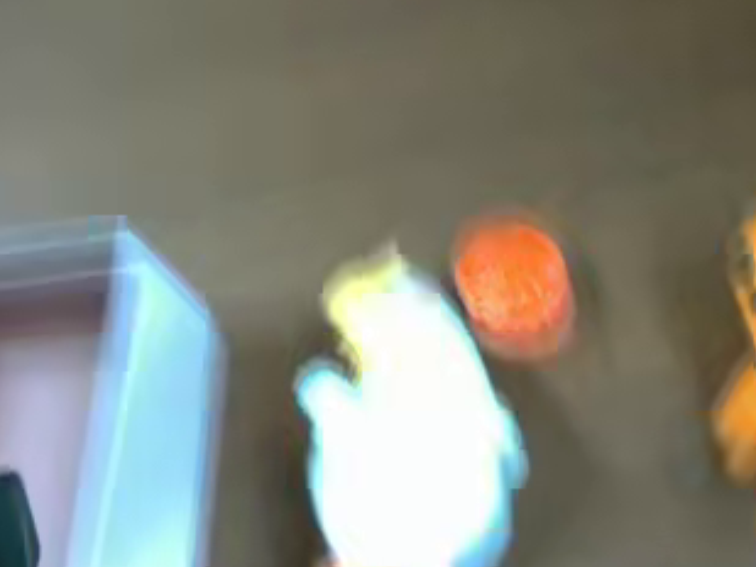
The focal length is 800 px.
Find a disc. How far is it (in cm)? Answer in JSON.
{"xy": [512, 279], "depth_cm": 36.5}
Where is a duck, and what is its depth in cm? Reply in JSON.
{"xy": [412, 433], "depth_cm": 30.5}
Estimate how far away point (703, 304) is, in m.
0.367
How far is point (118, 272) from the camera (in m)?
0.341
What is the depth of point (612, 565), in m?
0.321
